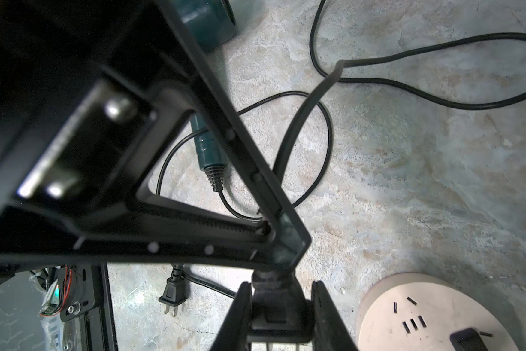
What is the current distance between the fingertips and the held plug at x=277, y=318 in mm? Just the number.
16

